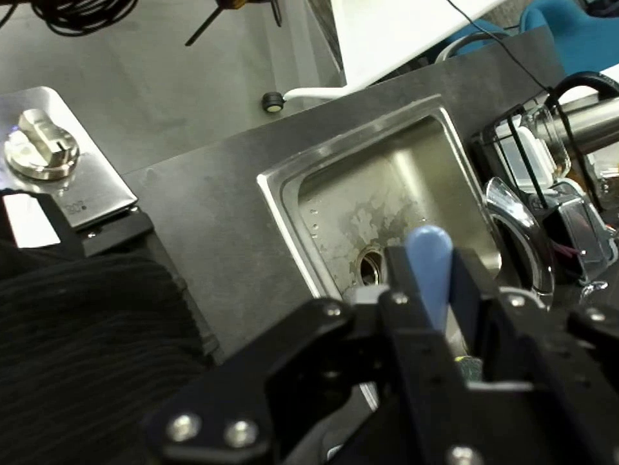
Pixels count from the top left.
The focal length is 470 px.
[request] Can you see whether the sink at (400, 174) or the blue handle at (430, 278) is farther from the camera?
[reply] the sink
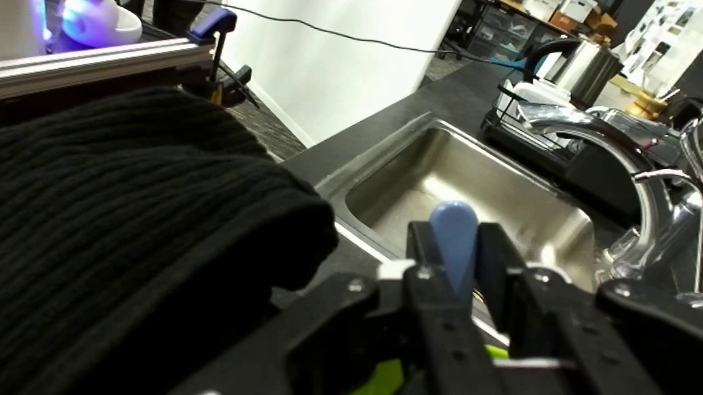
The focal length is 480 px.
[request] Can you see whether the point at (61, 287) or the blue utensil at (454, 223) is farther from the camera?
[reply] the blue utensil at (454, 223)
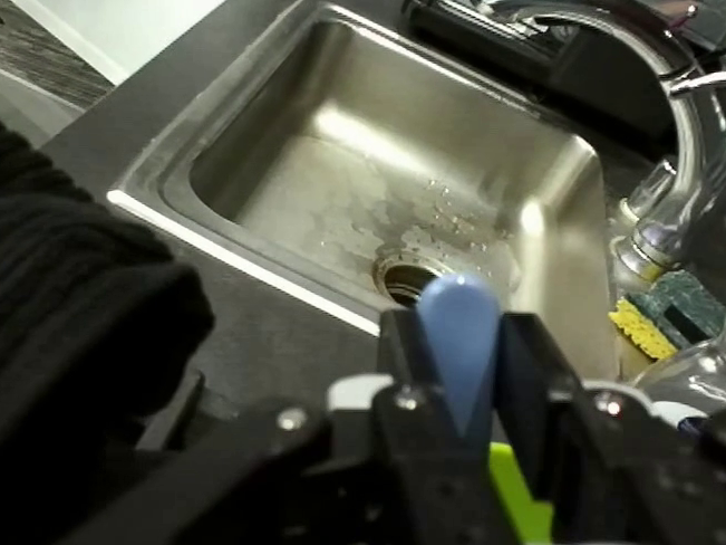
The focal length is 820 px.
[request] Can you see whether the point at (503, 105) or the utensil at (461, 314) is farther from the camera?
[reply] the point at (503, 105)
